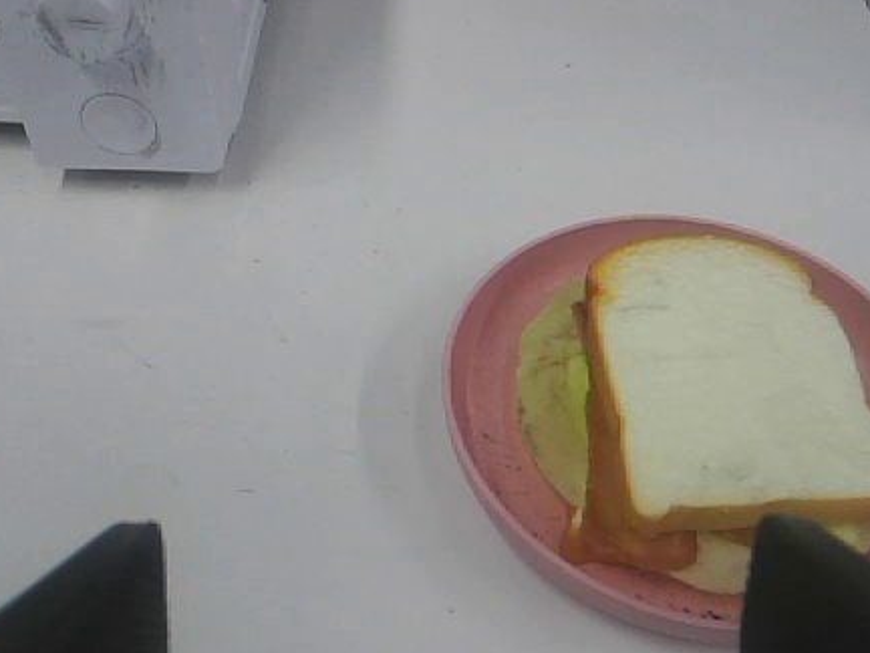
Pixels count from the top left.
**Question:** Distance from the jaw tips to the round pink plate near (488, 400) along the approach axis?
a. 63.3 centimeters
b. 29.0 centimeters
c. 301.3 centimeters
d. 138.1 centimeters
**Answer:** b

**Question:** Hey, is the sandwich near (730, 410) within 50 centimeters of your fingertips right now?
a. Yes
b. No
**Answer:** a

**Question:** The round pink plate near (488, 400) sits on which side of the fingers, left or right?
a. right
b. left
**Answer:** a

